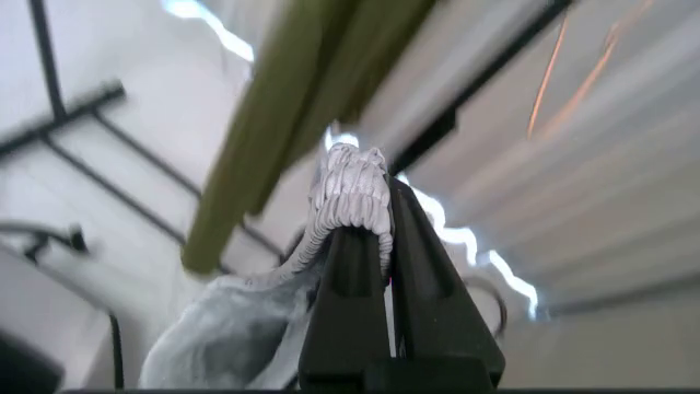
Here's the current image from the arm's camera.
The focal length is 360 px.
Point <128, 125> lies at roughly 1.0 meters from the camera.
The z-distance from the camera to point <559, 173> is 1.2 meters.
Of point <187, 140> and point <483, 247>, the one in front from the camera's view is point <187, 140>.
